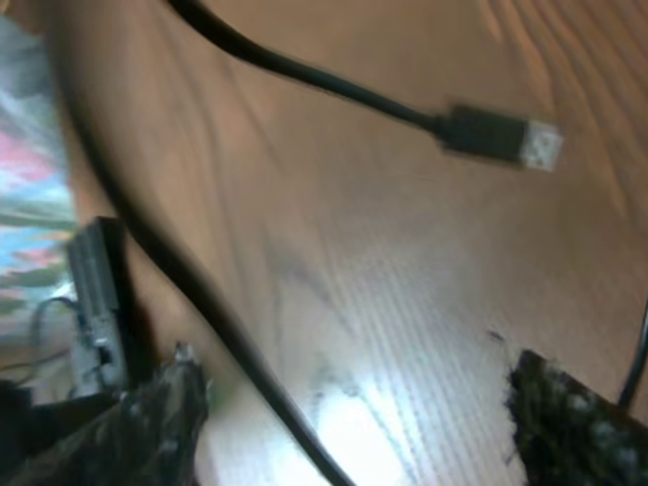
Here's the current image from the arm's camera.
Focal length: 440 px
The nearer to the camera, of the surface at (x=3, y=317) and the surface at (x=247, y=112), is the surface at (x=247, y=112).
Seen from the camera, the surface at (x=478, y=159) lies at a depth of twenty-eight centimetres.
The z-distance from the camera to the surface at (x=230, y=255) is thirty-eight centimetres.
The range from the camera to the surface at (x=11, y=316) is one hundred thirty-nine centimetres.
